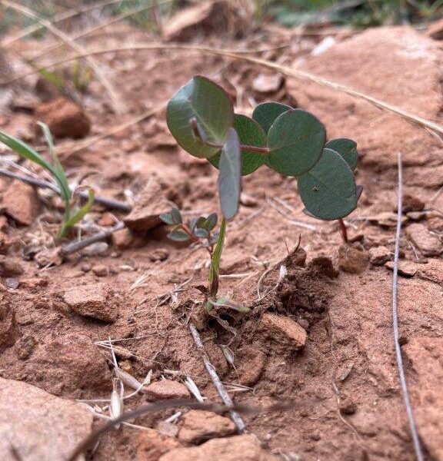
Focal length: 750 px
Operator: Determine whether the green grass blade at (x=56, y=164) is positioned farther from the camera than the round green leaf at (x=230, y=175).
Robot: yep
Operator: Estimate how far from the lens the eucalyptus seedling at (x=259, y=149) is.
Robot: 28.5 cm
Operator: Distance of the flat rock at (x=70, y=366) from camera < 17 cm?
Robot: nope
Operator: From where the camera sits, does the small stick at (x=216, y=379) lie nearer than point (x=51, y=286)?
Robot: yep
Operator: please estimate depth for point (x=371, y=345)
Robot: 29.4 cm
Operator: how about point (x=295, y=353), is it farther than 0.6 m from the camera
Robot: nope
